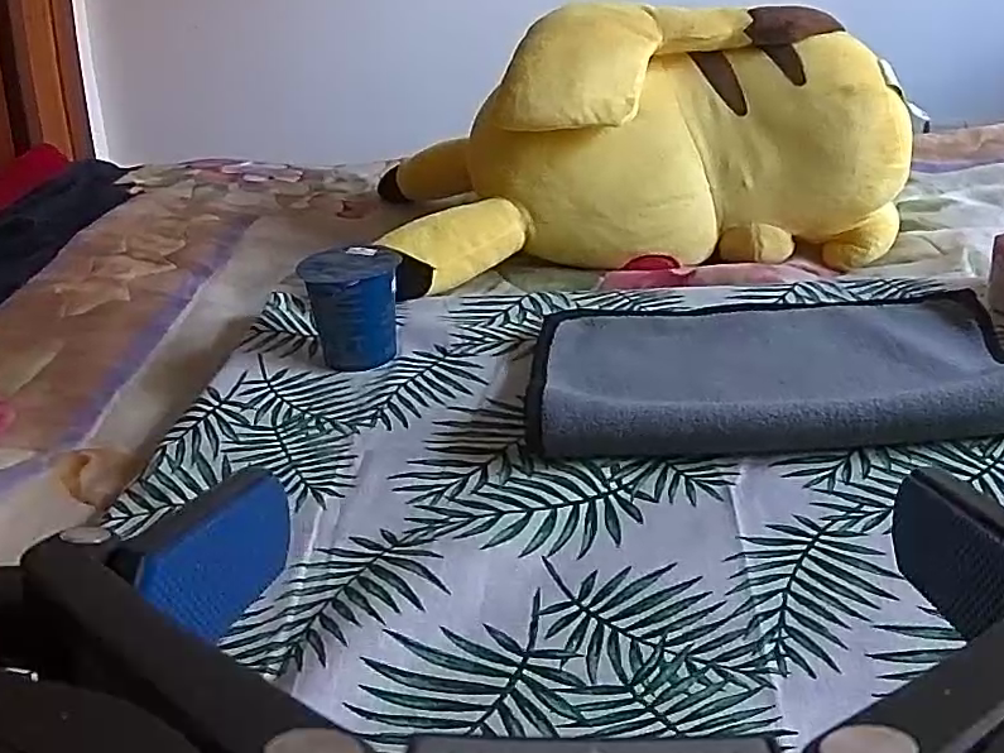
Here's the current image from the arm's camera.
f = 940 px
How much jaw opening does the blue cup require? about 5.1 centimeters
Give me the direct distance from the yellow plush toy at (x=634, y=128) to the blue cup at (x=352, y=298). about 27.5 centimeters
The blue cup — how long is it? about 7.6 centimeters
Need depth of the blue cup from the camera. about 54.0 centimeters
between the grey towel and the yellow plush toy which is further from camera the yellow plush toy
